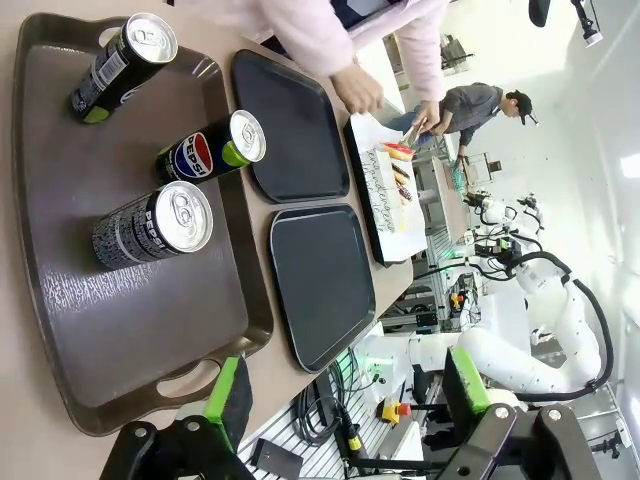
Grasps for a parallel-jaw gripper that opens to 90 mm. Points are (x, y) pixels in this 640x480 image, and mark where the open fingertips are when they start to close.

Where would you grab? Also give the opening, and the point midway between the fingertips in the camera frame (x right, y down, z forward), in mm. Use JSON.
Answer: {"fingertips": [[25, 326], [52, 318]], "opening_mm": 27, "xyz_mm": [-225, 62, 224]}

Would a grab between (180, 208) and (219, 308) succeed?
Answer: No

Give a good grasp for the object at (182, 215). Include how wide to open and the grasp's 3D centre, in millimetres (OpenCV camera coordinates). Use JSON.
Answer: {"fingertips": [[146, 180], [177, 269]], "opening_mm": 72, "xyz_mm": [-120, -15, 255]}

